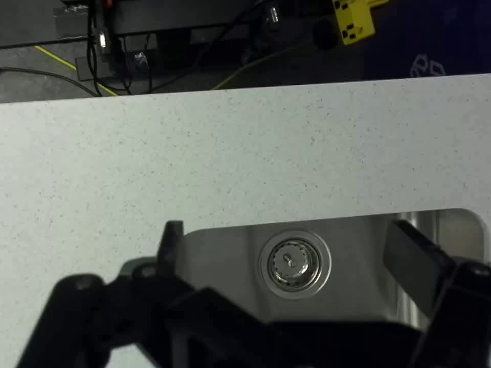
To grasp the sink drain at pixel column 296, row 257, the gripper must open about 113 millimetres.
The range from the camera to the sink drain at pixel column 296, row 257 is 608 millimetres.
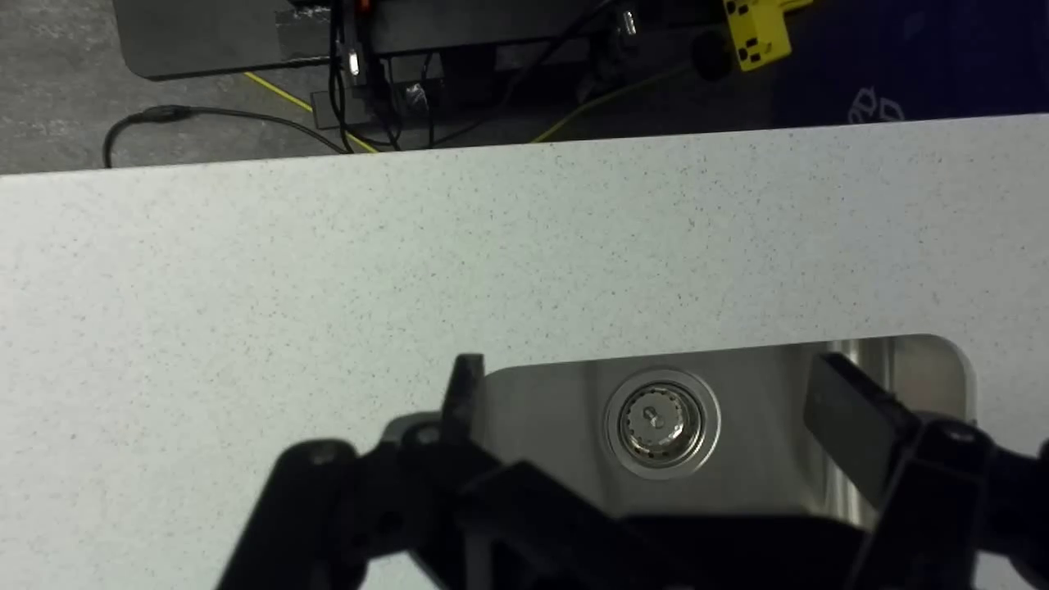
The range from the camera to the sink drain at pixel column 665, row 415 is 608 millimetres.
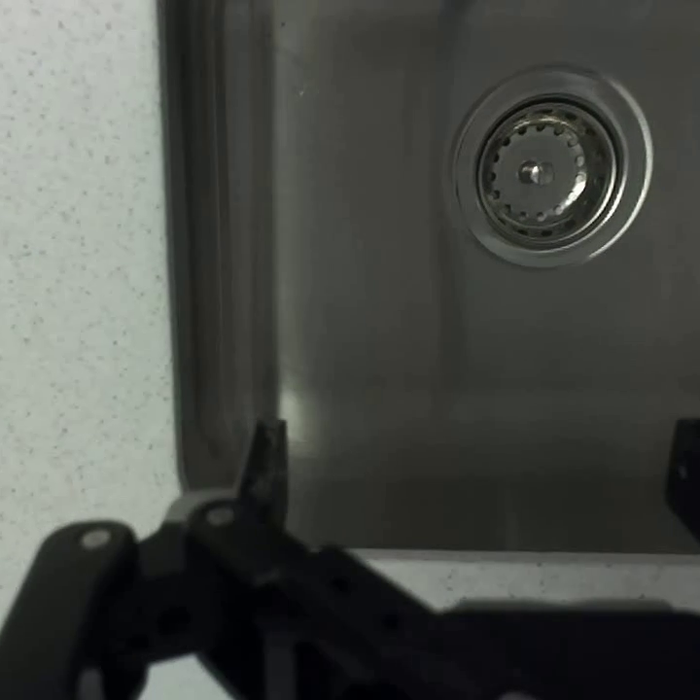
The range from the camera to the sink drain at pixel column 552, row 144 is 424 millimetres.
